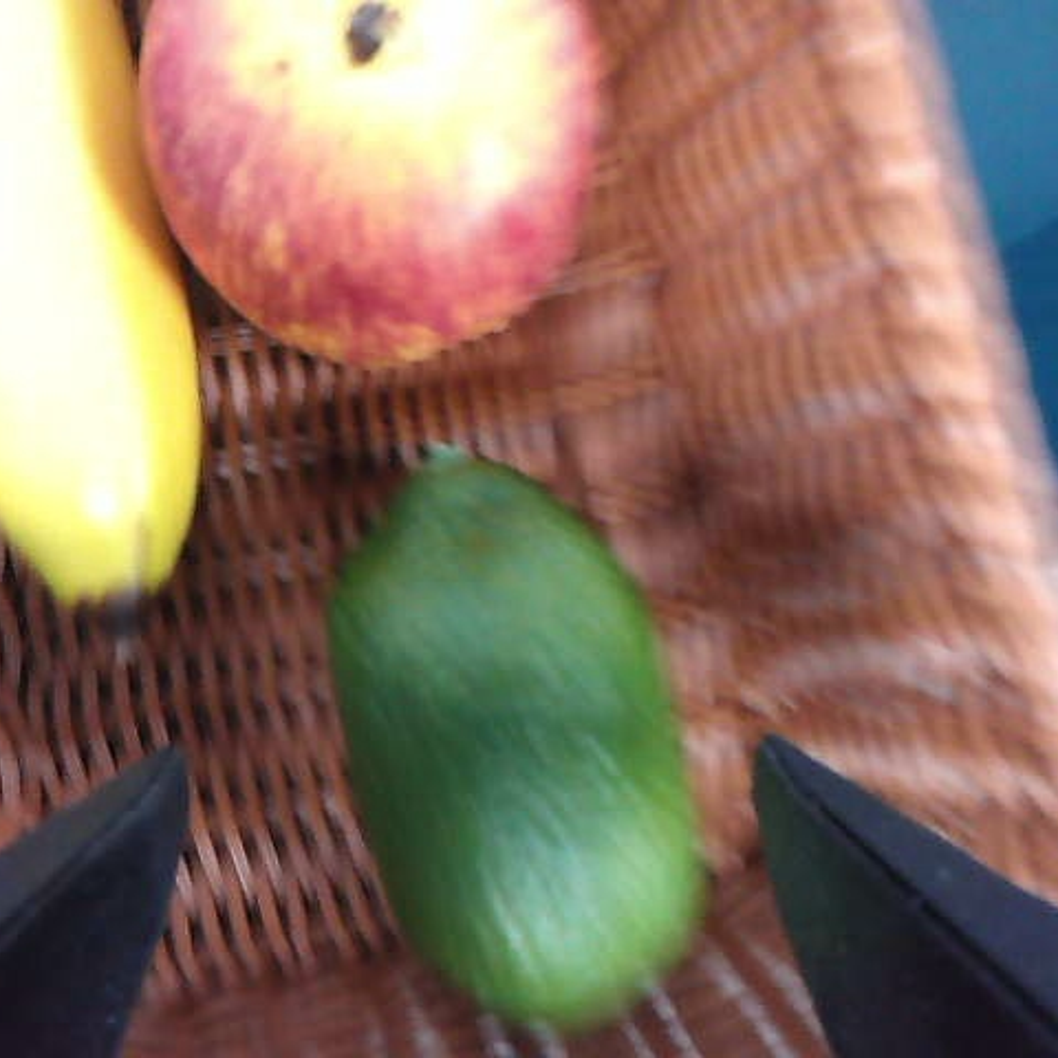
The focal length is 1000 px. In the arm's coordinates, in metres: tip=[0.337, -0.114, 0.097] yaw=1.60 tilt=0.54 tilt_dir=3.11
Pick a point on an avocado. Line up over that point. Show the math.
Avocado: pixel (514, 737)
Where the gripper would land: (479, 765)
Gap right in the picture ≈ 0.004 m
Gap up in the picture ≈ 0.004 m
Picture right, in the arm's axes = (cos(yaw), sin(yaw)) = (cos(1.60), sin(1.60)) = (-0.029, 1.000)
Picture up, in the arm's axes = (-sin(yaw), cos(yaw)) = (-1.000, -0.029)
Move = gap right × picture right + gap up × picture up = 0.004 × (-0.029, 1.000) + 0.004 × (-1.000, -0.029) = (-0.004, 0.004) m
New position = tip + move = (0.337, -0.114) + (-0.004, 0.004) = (0.333, -0.110) m
Length of the move = √((-0.004)² + 0.004²) = 0.006 m
Lined up before the move (within 0.02 m)? 0.006 < 0.02, so yes
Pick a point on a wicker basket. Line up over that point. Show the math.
Wicker basket: pixel (814, 441)
Where the gripper would land: (479, 765)
Gap right in the picture ≈ 0.057 m
Gap up in the picture ≈ 0.051 m
Picture right, in the arm's axes = (cos(yaw), sin(yaw)) = (cos(1.60), sin(1.60)) = (-0.029, 1.000)
Picture up, in the arm's axes = (-sin(yaw), cos(yaw)) = (-1.000, -0.029)
Move = gap right × picture right + gap up × picture up = 0.057 × (-0.029, 1.000) + 0.051 × (-1.000, -0.029) = (-0.053, 0.056) m
New position = tip + move = (0.337, -0.114) + (-0.053, 0.056) = (0.284, -0.058) m
Length of the move = √((-0.053)² + 0.056²) = 0.077 m
Lined up before the move (within 0.02 m)? 0.077 ≥ 0.02, so no
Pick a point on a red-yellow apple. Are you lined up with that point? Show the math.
Red-yellow apple: pixel (369, 166)
Where the gripper would land: (479, 765)
Gap right in the picture ≈ -0.016 m
Gap up in the picture ≈ 0.079 m
Picture right, in the arm's axes = (cos(yaw), sin(yaw)) = (cos(1.60), sin(1.60)) = (-0.029, 1.000)
Picture up, in the arm's axes = (-sin(yaw), cos(yaw)) = (-1.000, -0.029)
Move = gap right × picture right + gap up × picture up = -0.016 × (-0.029, 1.000) + 0.079 × (-1.000, -0.029) = (-0.079, -0.018) m
New position = tip + move = (0.337, -0.114) + (-0.079, -0.018) = (0.258, -0.132) m
Length of the move = √((-0.079)² + (-0.018)²) = 0.081 m
Lined up (within 0.02 m)? 0.081 ≥ 0.02, so no
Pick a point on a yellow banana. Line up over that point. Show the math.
Yellow banana: pixel (42, 287)
Where the gripper would land: (479, 765)
Gap right in the picture ≈ -0.066 m
Gap up in the picture ≈ 0.071 m
Picture right, in the arm's axes = (cos(yaw), sin(yaw)) = (cos(1.60), sin(1.60)) = (-0.029, 1.000)
Picture up, in the arm's axes = (-sin(yaw), cos(yaw)) = (-1.000, -0.029)
Move = gap right × picture right + gap up × picture up = -0.066 × (-0.029, 1.000) + 0.071 × (-1.000, -0.029) = (-0.069, -0.068) m
New position = tip + move = (0.337, -0.114) + (-0.069, -0.068) = (0.268, -0.182) m
Length of the move = √((-0.069)² + (-0.068)²) = 0.097 m
Lined up before the move (within 0.02 m)? 0.097 ≥ 0.02, so no
